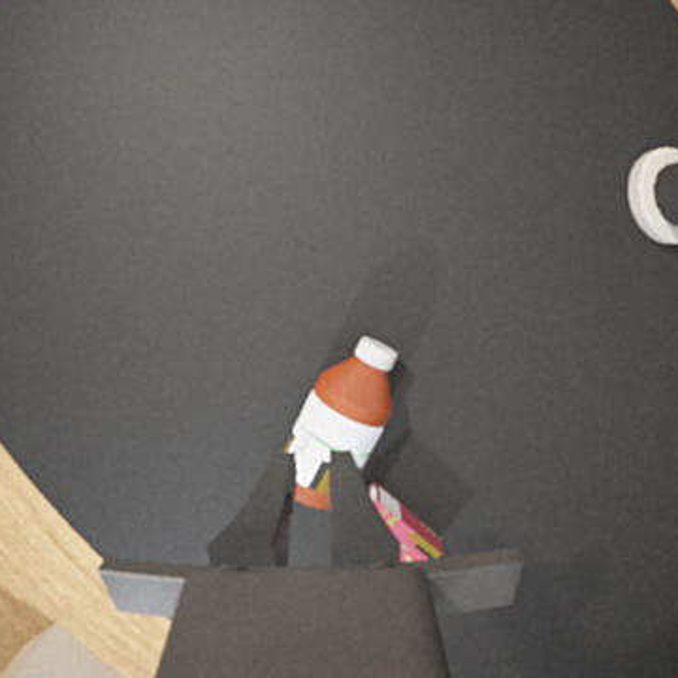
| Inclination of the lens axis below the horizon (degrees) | 79 |
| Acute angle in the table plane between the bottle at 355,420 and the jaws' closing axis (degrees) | 62 |
